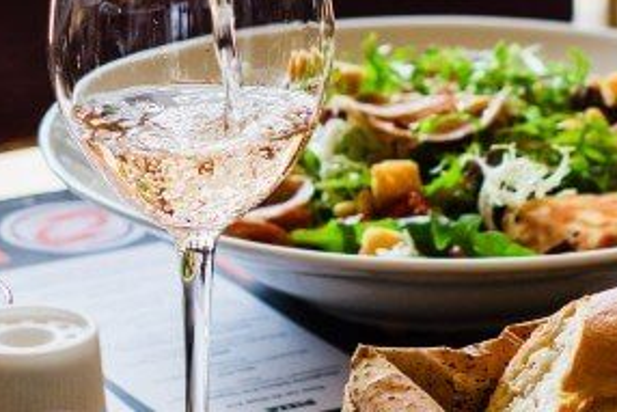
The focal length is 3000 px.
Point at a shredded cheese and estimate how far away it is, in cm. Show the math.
Location: (516, 182)
Opposite edges: (477, 197), (566, 162)
Apparent span = √((566 − 477)² + (197 − 162)²) = 96 px
Real span ≈ 3.5 cm
Depth = focal length × real span ÷ apparent span = 3000 × 3.5 ÷ 96 = 109.4 cm
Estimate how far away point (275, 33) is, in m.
0.929
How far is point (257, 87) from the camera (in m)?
0.939
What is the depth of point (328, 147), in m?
1.178
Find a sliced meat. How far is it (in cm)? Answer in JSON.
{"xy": [579, 221], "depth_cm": 109.1}
